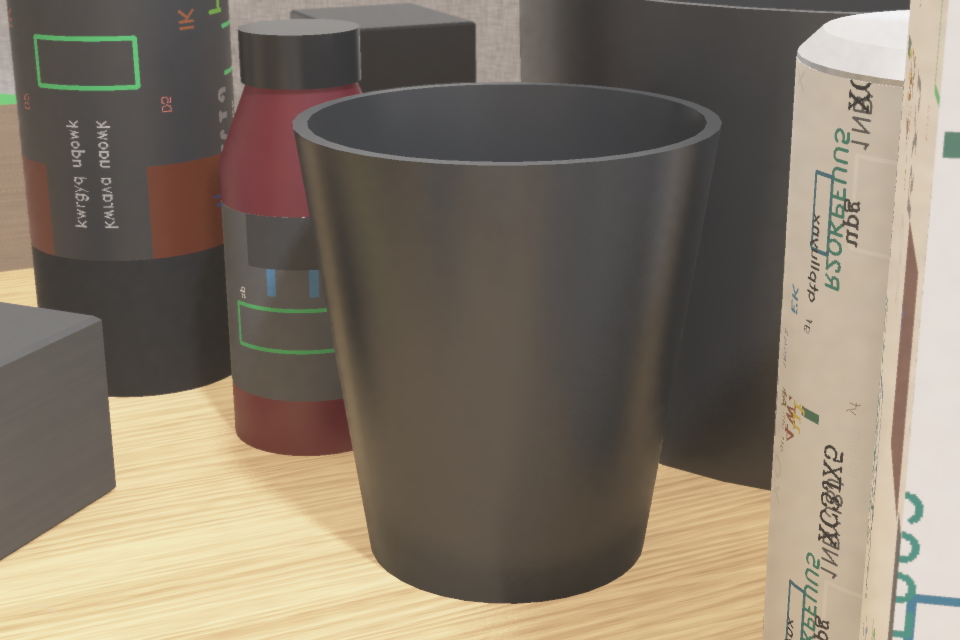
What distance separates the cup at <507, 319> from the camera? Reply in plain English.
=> It's 294 mm away.
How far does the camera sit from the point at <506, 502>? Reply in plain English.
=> It's 312 mm away.
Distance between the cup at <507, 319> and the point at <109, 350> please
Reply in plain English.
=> Best guess: 177 mm.
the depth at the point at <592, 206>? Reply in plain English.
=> The depth is 286 mm.
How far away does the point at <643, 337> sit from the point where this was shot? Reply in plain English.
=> It's about 307 mm away.
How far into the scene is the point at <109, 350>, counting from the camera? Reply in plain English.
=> 433 mm.
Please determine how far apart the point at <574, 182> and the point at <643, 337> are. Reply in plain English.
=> Looks like 40 mm.
